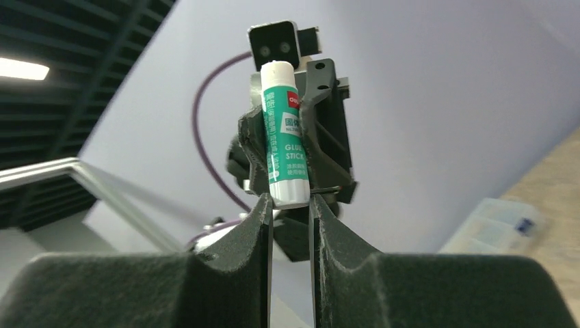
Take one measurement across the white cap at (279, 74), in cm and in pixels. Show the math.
True size ≈ 1.7 cm
Opposite edges: (260, 76), (293, 73)
Size in pixels = √((293 - 260)² + (76 - 73)²) = 33 px
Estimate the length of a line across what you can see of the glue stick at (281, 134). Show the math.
True size ≈ 1.6 cm
Opposite edges: (266, 136), (300, 133)
Size in pixels = √((300 - 266)² + (136 - 133)²) = 34 px
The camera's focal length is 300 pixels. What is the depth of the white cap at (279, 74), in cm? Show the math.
Depth = focal length · true size / size in pixels = 300 · 1.7 / 33 = 15.5 cm
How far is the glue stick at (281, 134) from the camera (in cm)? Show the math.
Depth = focal length · true size / size in pixels = 300 · 1.6 / 34 = 14.1 cm
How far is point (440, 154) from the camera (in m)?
0.723
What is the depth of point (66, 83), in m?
2.403
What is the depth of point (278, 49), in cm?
26.1
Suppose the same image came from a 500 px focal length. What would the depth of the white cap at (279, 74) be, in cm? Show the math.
Depth = focal length · true size / size in pixels = 500 · 1.7 / 33 = 25.8 cm
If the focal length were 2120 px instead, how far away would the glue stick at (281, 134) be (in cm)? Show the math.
Depth = focal length · true size / size in pixels = 2120 · 1.6 / 34 = 99.8 cm
